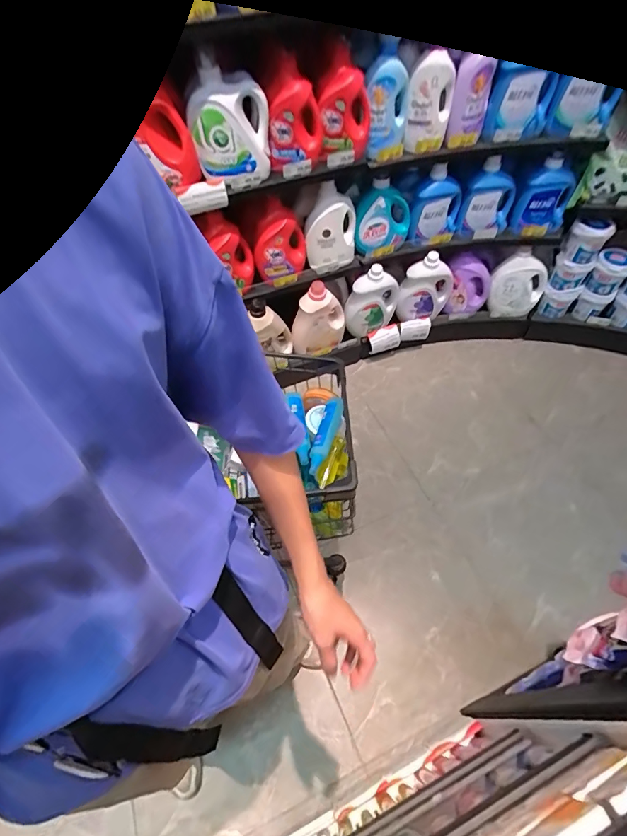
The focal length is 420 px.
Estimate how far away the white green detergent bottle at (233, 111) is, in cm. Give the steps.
Opposite edges: (209, 52), (215, 179)
True size ≈ 34.8 cm
Size in the image = √((215 - 209)² + (179 - 52)²) = 127 px
Depth = focal length × true size / size in the image = 420 × 34.8 / 127 = 115.1 cm
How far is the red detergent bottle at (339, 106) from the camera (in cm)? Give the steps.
Opposite edges: (341, 38), (355, 158)
True size ≈ 34.9 cm
Size in the image = √((355 - 341)² + (158 - 38)²) = 121 px
Depth = focal length × true size / size in the image = 420 × 34.9 / 121 = 121.1 cm
